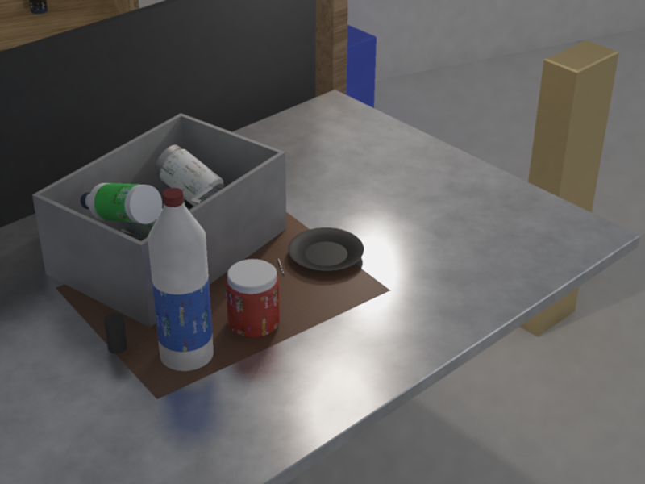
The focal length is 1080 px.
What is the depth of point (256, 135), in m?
2.414
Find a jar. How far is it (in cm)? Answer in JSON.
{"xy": [186, 173], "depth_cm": 200.7}
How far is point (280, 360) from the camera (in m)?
1.778
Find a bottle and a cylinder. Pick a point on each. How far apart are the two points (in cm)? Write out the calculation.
Bottle: at (123, 202), depth ≈ 180.2 cm
Cylinder: at (115, 333), depth ≈ 176.5 cm
Offset in the image plane ≈ 21.4 cm
Depth offset = 180.2 − 176.5 = 3.7 cm
Straight-line distance = √(offset in the image plane² + depth offset²) = √(21.4² + 3.7²) = 21.7 cm
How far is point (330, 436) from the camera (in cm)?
163.4
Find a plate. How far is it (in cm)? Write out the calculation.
Position in the image: (326, 248)
Opposite edges: (289, 249), (364, 249)
Apparent size = 364 − 289 = 75 px
True size ≈ 14.0 cm
Depth = focal length × true size / apparent size = 1080 × 14.0 / 75 = 201.6 cm
